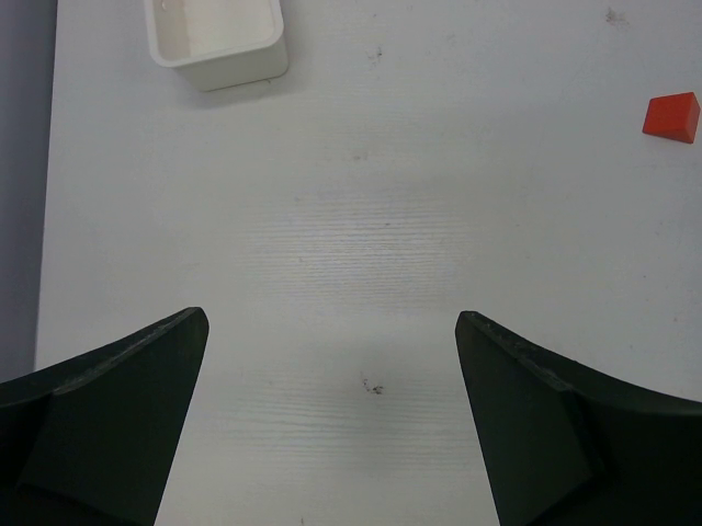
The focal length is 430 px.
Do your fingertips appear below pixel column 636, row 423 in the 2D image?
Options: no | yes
no
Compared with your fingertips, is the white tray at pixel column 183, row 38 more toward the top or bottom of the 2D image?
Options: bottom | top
top
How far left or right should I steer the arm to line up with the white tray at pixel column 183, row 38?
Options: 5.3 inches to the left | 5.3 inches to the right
5.3 inches to the left
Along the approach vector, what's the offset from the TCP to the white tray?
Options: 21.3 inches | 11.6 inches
11.6 inches
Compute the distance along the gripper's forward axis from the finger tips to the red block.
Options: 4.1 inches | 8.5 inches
8.5 inches
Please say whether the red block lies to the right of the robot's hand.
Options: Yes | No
Yes
